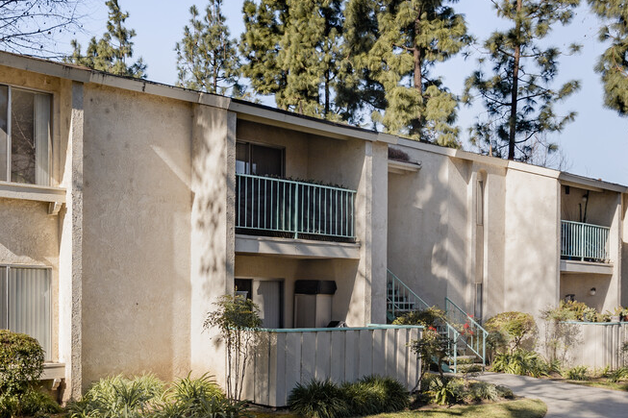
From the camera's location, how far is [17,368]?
9984 mm

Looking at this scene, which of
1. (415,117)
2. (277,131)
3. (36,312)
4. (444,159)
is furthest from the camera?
(415,117)

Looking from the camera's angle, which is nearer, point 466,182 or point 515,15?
point 466,182

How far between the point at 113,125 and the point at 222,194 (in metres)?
2.32

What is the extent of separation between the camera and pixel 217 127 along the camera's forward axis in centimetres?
1352

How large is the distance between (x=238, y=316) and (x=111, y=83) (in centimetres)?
458

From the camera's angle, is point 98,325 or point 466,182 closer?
point 98,325

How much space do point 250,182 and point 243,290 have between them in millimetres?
2778

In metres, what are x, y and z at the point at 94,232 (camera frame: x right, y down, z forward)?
(-3.77, 0.40, 12.29)

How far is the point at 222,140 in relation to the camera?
43.9ft

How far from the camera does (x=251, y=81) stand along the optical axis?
111 feet

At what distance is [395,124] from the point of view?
95.9ft

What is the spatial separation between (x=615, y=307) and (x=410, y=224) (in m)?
9.11

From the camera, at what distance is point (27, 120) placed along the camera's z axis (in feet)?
39.5

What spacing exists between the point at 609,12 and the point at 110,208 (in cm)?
1751

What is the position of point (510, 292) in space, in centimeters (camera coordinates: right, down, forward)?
(567, 244, 2186)

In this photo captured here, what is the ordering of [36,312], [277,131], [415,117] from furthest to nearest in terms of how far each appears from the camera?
[415,117]
[277,131]
[36,312]

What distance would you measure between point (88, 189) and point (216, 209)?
239cm

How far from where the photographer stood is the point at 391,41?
2969 centimetres

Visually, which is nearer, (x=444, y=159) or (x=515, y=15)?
(x=444, y=159)

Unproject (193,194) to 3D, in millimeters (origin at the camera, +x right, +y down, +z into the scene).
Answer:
(-2320, -278, 13937)

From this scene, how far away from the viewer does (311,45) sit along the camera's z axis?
31.5 m

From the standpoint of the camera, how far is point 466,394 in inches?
564
